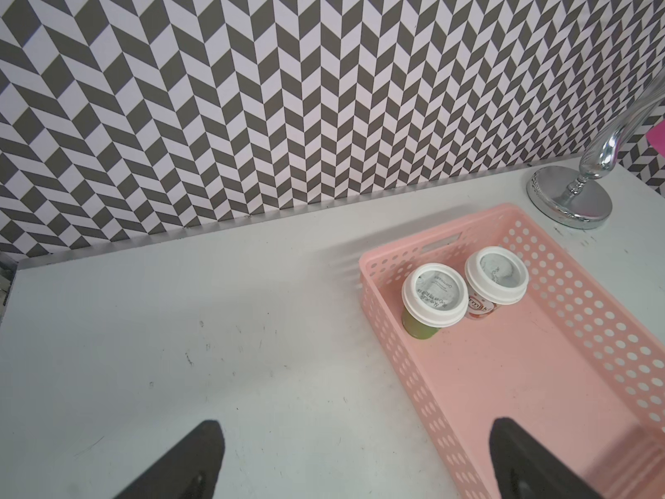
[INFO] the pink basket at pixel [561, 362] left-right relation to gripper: Right
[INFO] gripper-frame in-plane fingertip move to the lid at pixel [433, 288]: Right 11 cm and down 8 cm
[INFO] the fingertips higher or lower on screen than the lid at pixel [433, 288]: Lower
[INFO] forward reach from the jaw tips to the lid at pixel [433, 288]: 21 cm
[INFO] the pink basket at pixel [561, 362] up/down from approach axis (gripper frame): Down 18 cm
